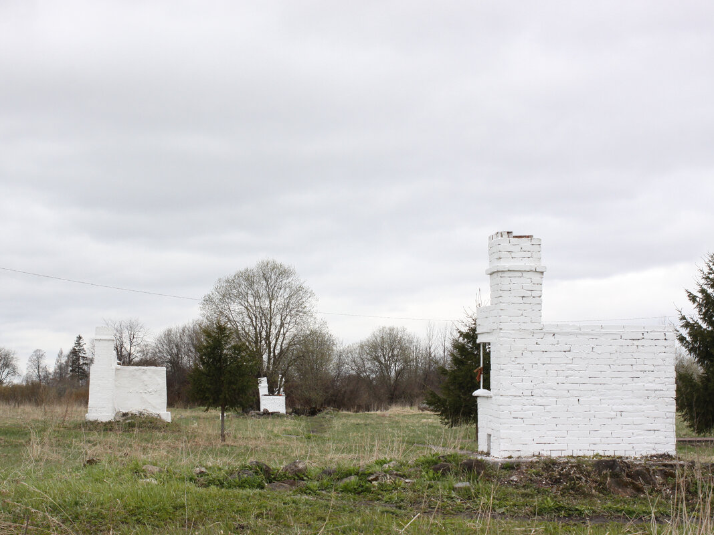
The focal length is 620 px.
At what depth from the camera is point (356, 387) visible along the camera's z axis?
146ft

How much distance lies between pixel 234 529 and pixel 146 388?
17221 mm

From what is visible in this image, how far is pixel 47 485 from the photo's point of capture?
703 cm

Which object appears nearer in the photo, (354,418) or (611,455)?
(611,455)

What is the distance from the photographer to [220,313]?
132 ft

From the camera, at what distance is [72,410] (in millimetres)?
24212

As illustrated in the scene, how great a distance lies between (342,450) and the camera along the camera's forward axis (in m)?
13.1

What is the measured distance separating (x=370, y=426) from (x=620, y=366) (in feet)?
45.5

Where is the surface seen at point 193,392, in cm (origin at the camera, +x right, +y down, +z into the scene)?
(-470, 361, 1786)

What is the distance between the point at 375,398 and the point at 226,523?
133ft

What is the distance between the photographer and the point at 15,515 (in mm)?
6016

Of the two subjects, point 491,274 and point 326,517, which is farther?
point 491,274

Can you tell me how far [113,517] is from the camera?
587 centimetres

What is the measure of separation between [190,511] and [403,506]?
7.66 ft

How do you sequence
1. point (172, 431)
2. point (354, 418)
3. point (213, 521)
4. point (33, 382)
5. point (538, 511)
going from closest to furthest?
point (213, 521) < point (538, 511) < point (172, 431) < point (354, 418) < point (33, 382)

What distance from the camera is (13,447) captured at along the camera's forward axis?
542 inches

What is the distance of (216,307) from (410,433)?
25.1m

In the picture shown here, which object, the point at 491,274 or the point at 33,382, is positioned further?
the point at 33,382

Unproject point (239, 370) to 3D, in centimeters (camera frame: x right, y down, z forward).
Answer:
(-339, 300, 1800)

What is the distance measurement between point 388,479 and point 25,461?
6.19 m

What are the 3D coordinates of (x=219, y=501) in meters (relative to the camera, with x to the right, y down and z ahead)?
(-1.43, 2.43, 6.46)

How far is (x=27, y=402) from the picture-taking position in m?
27.9

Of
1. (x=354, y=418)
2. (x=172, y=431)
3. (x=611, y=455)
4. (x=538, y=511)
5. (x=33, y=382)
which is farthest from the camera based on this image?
(x=33, y=382)
